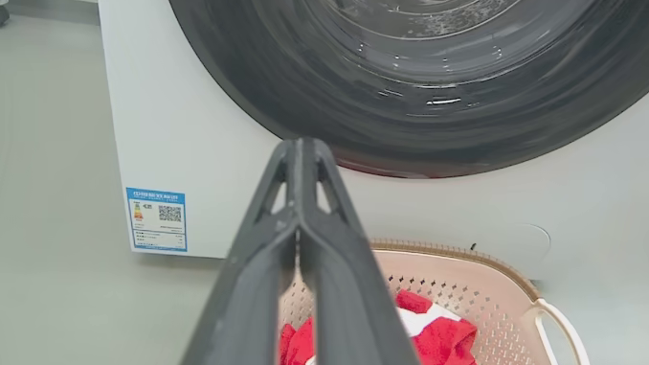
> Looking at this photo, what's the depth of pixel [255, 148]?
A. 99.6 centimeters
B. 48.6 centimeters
B. 48.6 centimeters
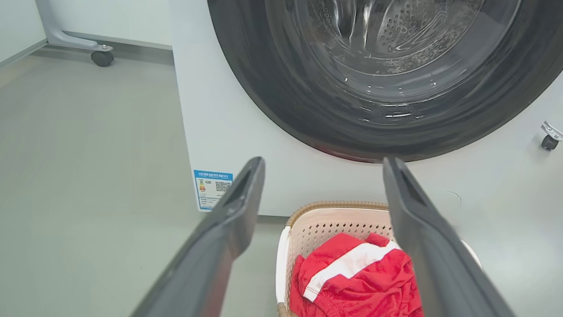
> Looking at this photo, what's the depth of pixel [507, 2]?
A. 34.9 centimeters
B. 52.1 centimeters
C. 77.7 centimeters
A. 34.9 centimeters
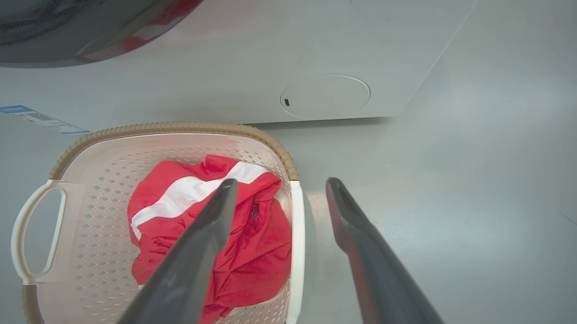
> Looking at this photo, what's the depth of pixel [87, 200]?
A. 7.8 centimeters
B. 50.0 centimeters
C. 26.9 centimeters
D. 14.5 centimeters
C. 26.9 centimeters
